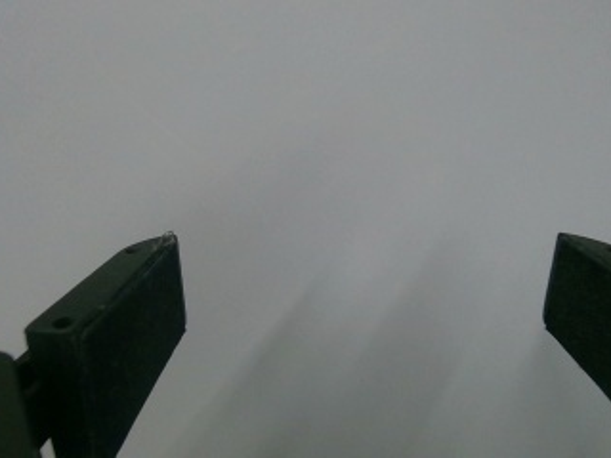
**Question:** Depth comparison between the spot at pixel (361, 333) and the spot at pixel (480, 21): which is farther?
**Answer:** The spot at pixel (480, 21).

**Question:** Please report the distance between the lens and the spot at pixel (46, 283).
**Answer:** About 15.9cm.

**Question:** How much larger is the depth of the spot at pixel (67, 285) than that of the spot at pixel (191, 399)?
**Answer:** About 2.8cm.

